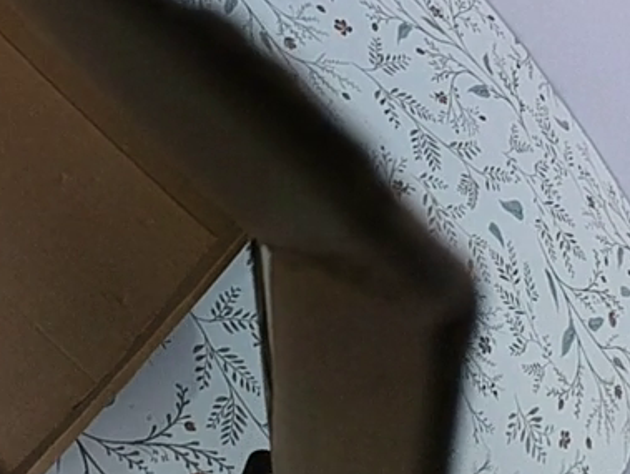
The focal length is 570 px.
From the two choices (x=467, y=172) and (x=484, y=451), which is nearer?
(x=484, y=451)

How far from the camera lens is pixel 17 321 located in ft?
0.818

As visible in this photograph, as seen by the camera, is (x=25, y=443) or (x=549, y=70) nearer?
(x=25, y=443)

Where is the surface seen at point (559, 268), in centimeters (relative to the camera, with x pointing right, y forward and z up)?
(22.8, 49.8, -3.3)

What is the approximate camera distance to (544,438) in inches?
16.85

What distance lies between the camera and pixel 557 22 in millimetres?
547

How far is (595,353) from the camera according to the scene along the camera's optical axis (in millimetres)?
495

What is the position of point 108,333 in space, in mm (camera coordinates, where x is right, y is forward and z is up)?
(-102, 267, -49)

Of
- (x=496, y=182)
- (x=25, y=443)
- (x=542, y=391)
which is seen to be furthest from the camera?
(x=496, y=182)

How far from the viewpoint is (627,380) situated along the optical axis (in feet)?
1.686

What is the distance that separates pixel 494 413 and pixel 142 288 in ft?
0.918

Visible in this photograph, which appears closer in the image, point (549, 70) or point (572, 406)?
point (572, 406)

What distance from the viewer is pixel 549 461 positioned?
423 millimetres

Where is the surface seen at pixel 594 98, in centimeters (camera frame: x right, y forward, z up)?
(31.7, 57.3, 14.7)

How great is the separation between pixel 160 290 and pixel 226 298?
51 mm

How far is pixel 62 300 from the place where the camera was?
26.2 centimetres

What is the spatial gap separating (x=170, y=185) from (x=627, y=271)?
506mm

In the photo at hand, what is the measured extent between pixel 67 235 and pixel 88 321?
46 mm

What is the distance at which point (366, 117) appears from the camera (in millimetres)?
426

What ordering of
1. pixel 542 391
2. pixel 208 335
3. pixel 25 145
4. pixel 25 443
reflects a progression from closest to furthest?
pixel 25 443 → pixel 25 145 → pixel 208 335 → pixel 542 391

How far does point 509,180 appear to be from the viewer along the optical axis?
1.624 feet

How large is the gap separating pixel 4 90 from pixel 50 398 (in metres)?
0.167

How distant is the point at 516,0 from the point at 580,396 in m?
0.413
